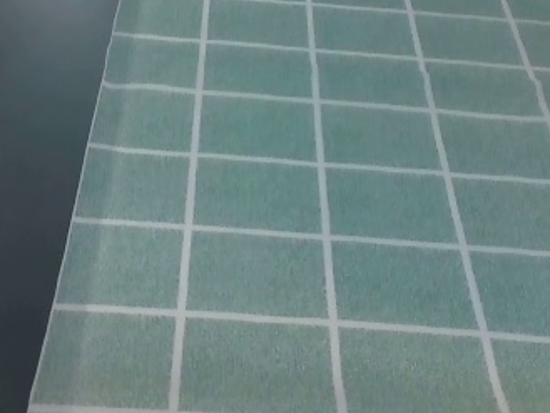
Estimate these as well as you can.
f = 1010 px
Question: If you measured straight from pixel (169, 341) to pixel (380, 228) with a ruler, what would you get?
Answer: 91 mm

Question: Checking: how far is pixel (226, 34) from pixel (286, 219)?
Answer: 122 mm

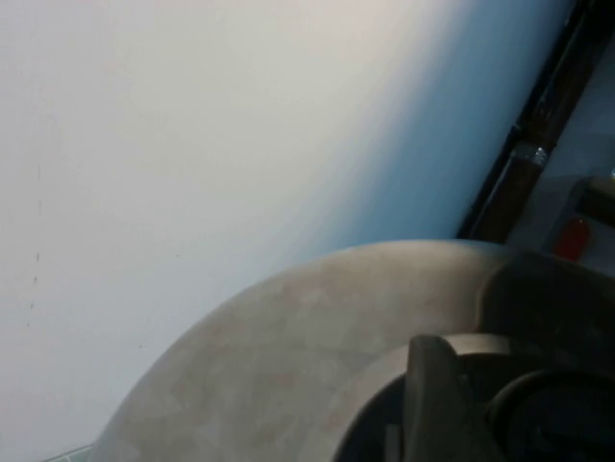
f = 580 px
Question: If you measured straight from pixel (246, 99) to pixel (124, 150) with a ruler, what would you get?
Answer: 124 mm

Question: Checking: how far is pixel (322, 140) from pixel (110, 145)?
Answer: 260 mm

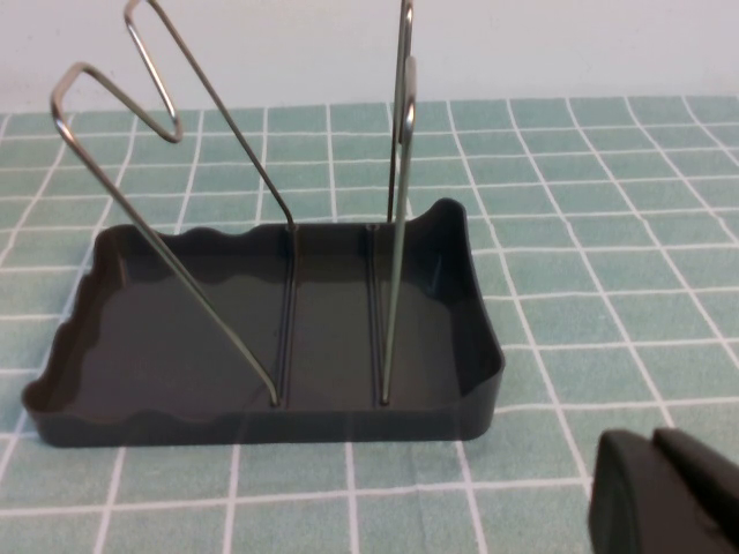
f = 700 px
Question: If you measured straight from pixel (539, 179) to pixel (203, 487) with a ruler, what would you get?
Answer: 345 mm

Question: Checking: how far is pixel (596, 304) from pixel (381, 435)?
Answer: 168 mm

